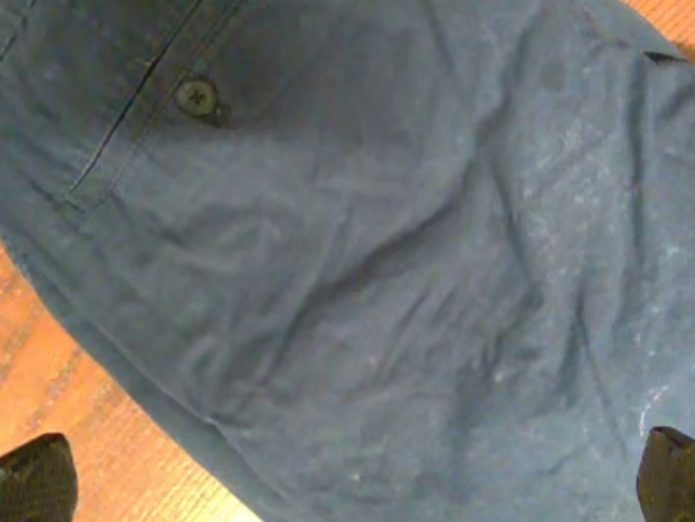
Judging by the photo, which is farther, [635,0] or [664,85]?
[635,0]

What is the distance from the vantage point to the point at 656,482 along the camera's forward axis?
90 millimetres

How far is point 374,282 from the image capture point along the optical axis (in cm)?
25.0

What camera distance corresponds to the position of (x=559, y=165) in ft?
0.815

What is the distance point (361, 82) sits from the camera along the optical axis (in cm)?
24.3

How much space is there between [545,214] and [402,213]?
0.063 m

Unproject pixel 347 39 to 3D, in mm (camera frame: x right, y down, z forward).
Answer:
(0, -92, 241)

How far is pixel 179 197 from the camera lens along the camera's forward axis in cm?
24.7

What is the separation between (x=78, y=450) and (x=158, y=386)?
0.052 metres

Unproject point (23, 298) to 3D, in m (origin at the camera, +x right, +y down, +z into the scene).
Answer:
(-0.146, 0.017, 0.259)

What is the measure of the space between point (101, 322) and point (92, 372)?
0.028 meters

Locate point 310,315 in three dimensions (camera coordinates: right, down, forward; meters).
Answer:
(-0.016, 0.024, 0.249)

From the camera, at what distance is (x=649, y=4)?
282 mm

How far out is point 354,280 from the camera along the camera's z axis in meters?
0.250

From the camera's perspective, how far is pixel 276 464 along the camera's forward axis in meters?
0.248

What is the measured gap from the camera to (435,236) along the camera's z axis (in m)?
0.250

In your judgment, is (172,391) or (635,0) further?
(635,0)

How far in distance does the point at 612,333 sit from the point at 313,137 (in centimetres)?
15.6

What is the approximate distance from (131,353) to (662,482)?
0.213 meters

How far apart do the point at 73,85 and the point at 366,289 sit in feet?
0.489
